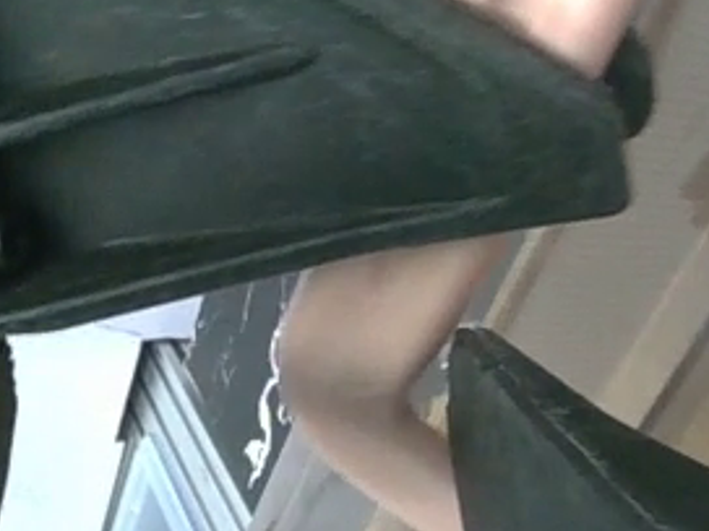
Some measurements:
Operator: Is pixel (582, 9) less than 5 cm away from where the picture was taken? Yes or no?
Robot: No.
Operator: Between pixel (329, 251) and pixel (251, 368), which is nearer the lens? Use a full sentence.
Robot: Between pixel (251, 368) and pixel (329, 251), the one closer to the camera is pixel (329, 251).
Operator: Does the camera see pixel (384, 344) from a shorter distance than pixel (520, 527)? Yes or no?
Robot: No.
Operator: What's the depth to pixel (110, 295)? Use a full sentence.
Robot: Judging by eye, pixel (110, 295) is 13.4 cm from the camera.
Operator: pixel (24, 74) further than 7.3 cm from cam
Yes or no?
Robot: Yes.
